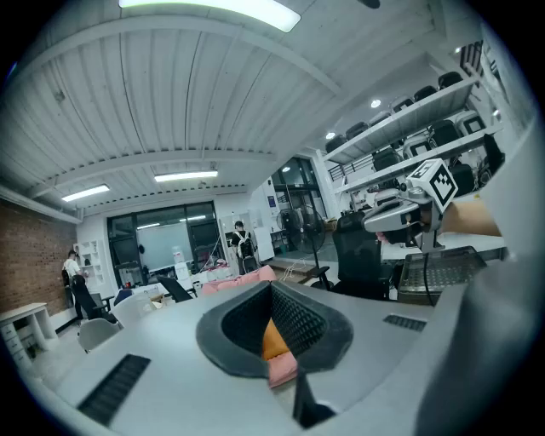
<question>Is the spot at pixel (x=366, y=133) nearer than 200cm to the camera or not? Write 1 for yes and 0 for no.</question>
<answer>1</answer>
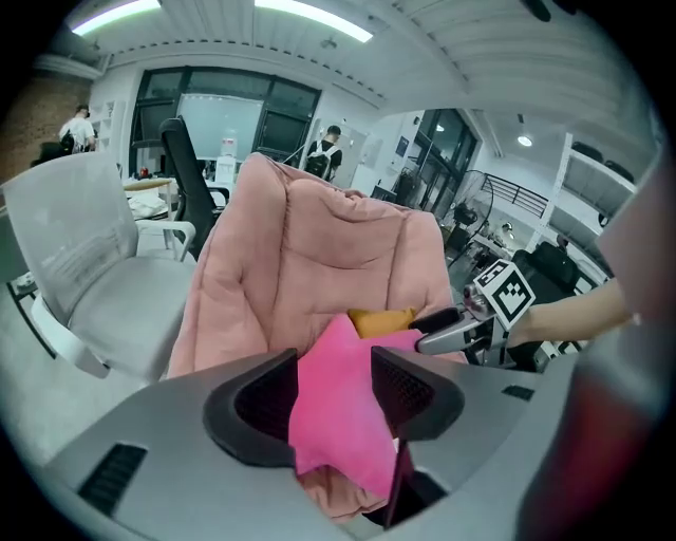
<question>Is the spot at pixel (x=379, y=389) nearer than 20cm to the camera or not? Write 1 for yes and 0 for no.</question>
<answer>1</answer>
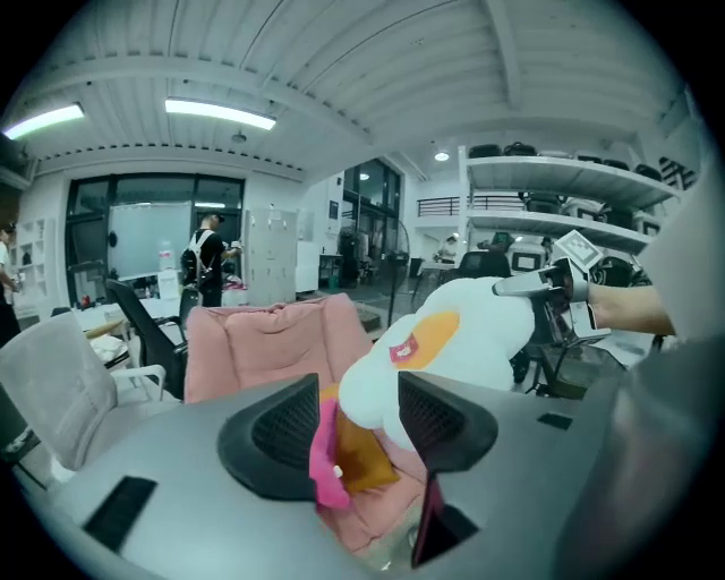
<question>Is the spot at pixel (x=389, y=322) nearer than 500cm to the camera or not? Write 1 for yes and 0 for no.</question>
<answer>1</answer>
